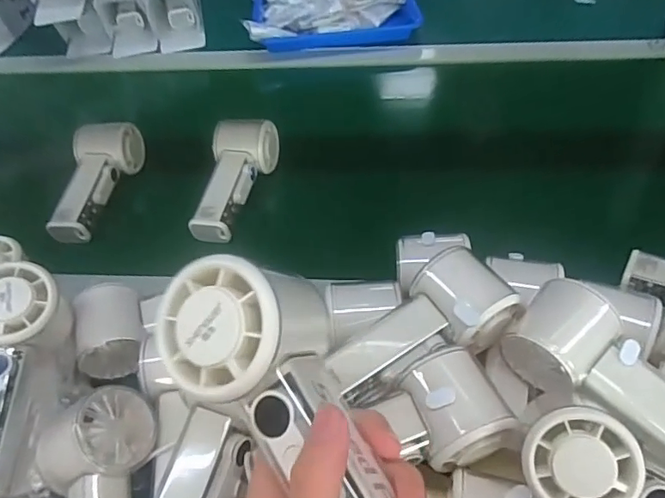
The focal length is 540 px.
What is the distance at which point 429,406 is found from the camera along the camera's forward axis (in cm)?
31.5

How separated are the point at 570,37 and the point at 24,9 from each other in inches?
34.53

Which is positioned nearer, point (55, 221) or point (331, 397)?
point (331, 397)

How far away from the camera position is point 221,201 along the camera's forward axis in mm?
534

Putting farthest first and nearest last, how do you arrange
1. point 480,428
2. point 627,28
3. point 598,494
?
point 627,28
point 480,428
point 598,494

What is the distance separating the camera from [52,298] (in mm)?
362

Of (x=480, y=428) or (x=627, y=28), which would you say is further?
(x=627, y=28)

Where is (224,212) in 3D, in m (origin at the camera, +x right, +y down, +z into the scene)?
(-0.107, -0.036, 0.533)

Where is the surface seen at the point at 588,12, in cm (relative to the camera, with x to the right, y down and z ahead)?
(39.9, -36.8, 83.6)

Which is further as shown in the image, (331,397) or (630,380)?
(630,380)

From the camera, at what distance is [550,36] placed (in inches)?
33.15

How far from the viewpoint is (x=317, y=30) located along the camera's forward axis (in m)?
0.803

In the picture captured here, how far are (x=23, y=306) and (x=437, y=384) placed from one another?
10.70 inches

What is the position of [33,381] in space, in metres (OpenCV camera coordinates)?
(-0.208, 0.093, 0.375)

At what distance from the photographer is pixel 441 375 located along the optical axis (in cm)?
32.5

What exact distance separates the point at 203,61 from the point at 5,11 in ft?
1.119

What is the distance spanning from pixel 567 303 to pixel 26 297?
35.3 cm

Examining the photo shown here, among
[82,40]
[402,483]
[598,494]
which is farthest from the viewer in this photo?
[82,40]

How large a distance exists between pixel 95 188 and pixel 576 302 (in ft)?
1.532

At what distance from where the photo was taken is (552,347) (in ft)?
1.068

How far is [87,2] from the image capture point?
0.817 metres

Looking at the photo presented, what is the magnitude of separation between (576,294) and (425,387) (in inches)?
4.59

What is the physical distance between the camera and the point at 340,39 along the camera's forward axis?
811mm
